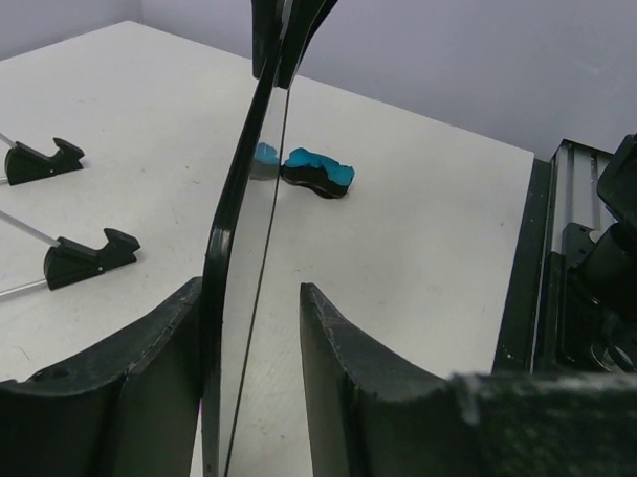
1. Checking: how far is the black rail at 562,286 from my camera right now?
~0.437m
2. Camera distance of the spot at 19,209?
~0.384m
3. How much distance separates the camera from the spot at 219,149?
~0.513m
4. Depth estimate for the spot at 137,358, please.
~0.079m
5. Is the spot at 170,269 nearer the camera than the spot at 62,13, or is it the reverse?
The spot at 170,269
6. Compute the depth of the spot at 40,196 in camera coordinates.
~0.401m
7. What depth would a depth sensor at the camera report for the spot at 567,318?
~0.406m
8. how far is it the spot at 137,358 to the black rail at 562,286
~0.439m
